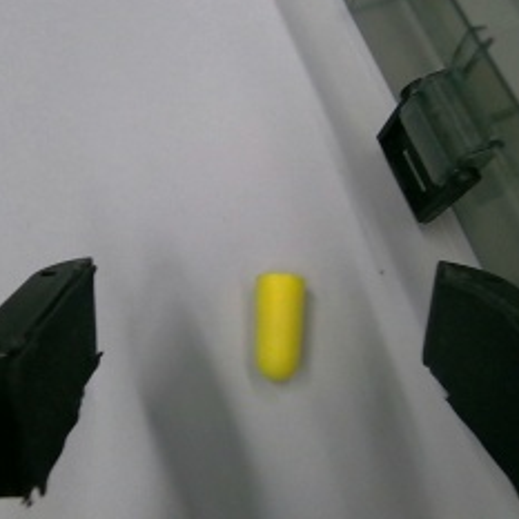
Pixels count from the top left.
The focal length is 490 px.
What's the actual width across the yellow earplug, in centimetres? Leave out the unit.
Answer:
1.0
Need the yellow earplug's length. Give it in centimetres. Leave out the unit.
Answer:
2.5
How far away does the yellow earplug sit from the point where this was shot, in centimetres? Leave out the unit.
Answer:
11.4
